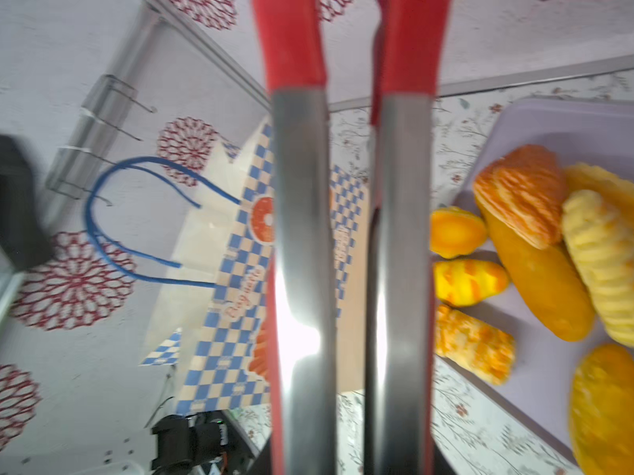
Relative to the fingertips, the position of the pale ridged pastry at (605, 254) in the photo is higher.
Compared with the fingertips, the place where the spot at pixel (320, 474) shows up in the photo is lower.
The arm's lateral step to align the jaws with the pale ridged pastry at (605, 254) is 23.2 cm to the right.
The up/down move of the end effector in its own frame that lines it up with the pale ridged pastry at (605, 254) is 3.8 cm down.
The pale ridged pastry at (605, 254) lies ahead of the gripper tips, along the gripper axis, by 14.0 cm.
